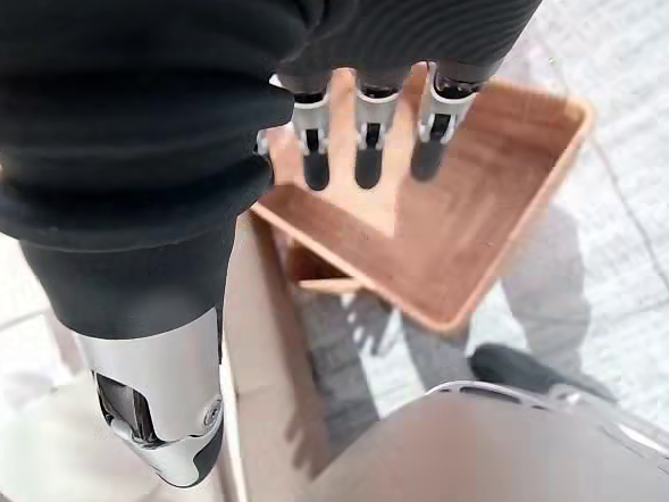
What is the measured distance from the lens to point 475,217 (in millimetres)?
500

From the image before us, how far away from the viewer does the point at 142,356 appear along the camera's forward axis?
0.071m

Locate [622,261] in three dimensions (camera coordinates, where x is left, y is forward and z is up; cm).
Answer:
(-42.5, 55.7, -1.7)

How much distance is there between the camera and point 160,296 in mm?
67

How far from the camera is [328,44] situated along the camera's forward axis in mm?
95

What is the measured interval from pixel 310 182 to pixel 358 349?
541 millimetres

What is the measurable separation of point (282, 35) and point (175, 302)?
0.050 m

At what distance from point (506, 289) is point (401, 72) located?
1.775 ft

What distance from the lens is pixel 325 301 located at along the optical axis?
719mm

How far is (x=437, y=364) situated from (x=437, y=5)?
62.1 centimetres

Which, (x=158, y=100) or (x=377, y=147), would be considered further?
(x=377, y=147)

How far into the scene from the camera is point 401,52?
0.318 ft

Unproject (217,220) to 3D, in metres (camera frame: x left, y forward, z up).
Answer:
(0.020, 0.060, 0.005)

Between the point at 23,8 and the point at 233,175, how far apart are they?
0.103 ft

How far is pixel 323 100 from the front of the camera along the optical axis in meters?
0.157

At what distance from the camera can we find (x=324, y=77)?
13.1 cm

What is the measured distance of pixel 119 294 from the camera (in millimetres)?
64

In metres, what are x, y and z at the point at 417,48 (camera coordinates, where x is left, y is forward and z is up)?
(-0.021, 0.096, 0.051)

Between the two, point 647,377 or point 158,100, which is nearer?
point 158,100

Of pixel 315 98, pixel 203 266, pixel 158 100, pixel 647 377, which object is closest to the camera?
pixel 158 100

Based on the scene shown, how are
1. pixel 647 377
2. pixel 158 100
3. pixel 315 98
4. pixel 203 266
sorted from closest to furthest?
pixel 158 100, pixel 203 266, pixel 315 98, pixel 647 377

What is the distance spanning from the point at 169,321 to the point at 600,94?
734mm

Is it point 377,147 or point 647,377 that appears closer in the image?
point 377,147
